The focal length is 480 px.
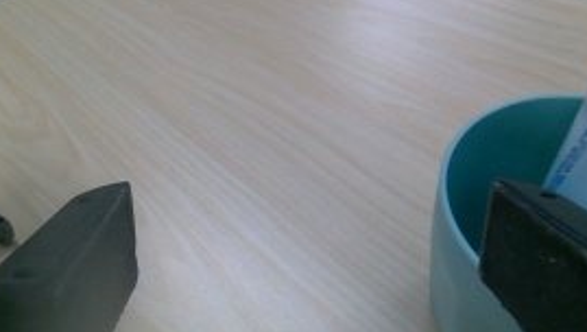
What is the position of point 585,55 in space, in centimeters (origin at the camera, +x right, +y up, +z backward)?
(19.4, 7.3, -32.6)

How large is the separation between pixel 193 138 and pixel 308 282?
13.2 cm

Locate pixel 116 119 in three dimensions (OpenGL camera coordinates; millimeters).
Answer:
(-130, 34, -342)

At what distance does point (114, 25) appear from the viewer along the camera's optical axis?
0.42 m

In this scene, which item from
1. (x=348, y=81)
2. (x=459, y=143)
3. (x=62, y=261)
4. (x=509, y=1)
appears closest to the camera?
(x=62, y=261)

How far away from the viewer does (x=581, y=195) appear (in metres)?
0.15

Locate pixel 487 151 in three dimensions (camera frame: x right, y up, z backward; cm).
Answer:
(7.3, 0.5, -18.2)

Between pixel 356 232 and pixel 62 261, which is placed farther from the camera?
pixel 356 232

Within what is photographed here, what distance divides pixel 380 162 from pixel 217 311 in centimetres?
12.9

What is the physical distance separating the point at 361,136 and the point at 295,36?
0.12 m

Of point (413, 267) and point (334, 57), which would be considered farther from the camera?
point (334, 57)

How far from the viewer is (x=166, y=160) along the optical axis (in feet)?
1.02

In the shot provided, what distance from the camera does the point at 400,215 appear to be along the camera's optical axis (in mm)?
265

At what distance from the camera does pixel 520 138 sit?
18.3 centimetres

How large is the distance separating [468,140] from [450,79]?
6.68 inches

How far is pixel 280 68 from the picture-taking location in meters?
0.35

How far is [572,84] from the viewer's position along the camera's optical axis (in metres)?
0.31

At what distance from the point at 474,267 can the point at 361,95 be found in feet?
0.69

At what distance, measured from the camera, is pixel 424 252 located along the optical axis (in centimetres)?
25.0

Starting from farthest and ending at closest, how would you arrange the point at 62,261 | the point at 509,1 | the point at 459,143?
1. the point at 509,1
2. the point at 459,143
3. the point at 62,261

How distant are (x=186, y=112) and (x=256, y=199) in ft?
0.32

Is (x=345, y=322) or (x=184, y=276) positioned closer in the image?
(x=345, y=322)

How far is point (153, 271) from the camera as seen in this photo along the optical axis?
258mm
